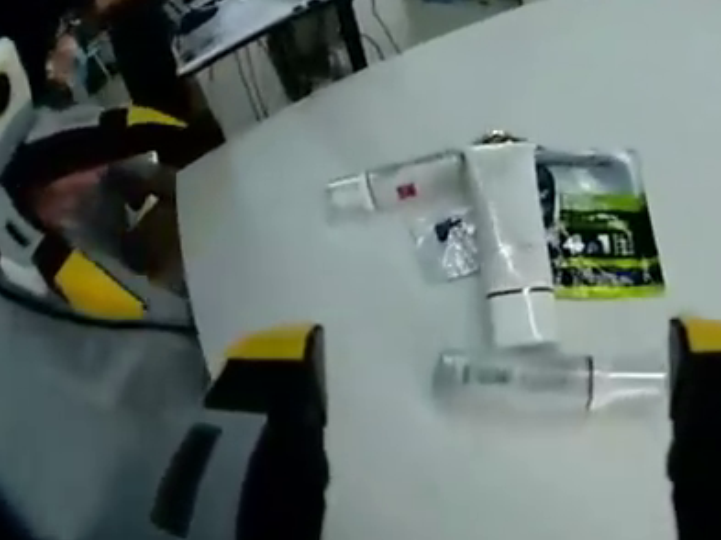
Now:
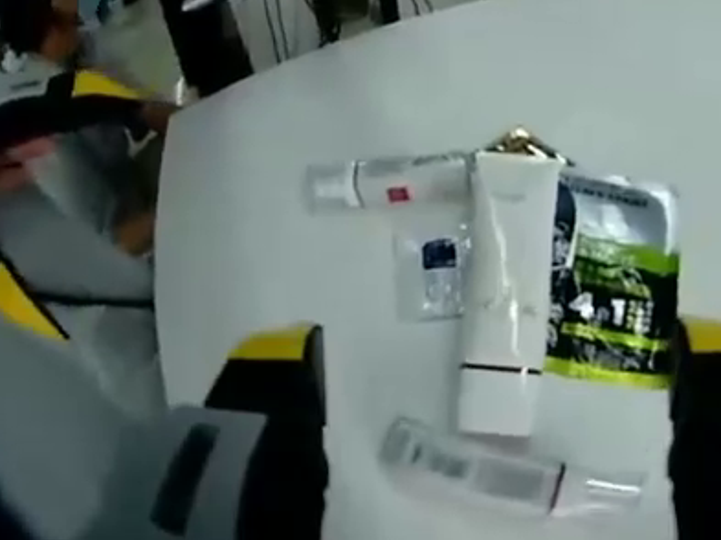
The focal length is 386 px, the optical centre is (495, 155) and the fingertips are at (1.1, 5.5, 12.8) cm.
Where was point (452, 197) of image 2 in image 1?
[451, 188]
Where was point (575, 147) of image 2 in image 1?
[543, 135]
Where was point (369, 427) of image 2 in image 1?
[416, 367]
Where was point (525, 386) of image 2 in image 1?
[544, 304]
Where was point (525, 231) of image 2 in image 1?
[515, 197]
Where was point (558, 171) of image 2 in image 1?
[533, 152]
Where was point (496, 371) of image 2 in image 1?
[519, 294]
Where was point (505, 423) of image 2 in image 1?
[535, 334]
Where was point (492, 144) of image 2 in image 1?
[474, 141]
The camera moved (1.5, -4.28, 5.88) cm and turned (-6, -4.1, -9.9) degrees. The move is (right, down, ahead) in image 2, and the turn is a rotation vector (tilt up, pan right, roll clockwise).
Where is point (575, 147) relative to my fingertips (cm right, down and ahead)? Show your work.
Match in image 1: (543, 135)
Lens distortion: small
Corrected for the turn = (543, 135) rotated by (6, 4.1, 9.9) degrees = (578, 105)
Shift in y = 105 − 147 = -42 px
Pixels from centre = 105 − 155 = -50 px
Depth = (focal length × move down − pixels from centre × move ahead) ÷ shift = (386 × (-4.28) − (-50) × 5.88) ÷ (-42) = (-1652.08 − (-294)) ÷ (-42) = -1358.08 ÷ (-42) = 32.3 cm
Right of the camera = (x − centre x) × depth ÷ focal length = (575 − 495) × 32.3 ÷ 386 = 6.7 cm
Down from the camera = (y − centre y) × depth ÷ focal length = (147 − 155) × 32.3 ÷ 386 = -0.7 cm
From the fingertips = (right, down, depth) − fingertips = (6.7, -0.7, 32.3) − (1.1, 5.5, 12.8) = (5.6, -6.2, 19.5) cm
Between the fingers? no
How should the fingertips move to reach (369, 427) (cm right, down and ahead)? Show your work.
Match in image 1: (416, 367)
Lens distortion: too large to triangulate
Estimated depth ≈ 16.0 cm
Right of the camera ≈ -6.7 cm
Down from the camera ≈ 14.5 cm
From the fingertips = (right, down, depth) − fingertips = (-6.7, 14.5, 16.0) − (1.1, 5.5, 12.8) = (-7.8, 9.0, 3.2) cm
Between the fingers? no
